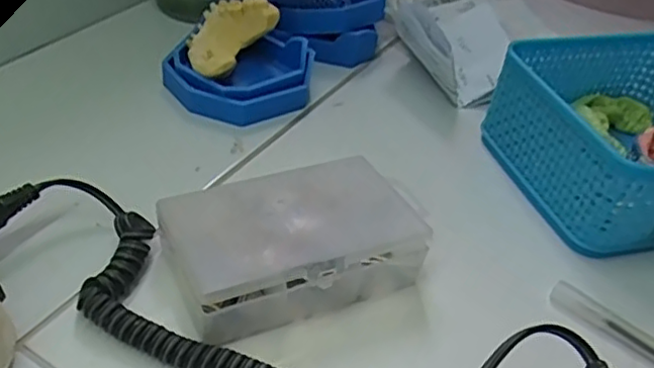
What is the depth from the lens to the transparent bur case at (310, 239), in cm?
31.0
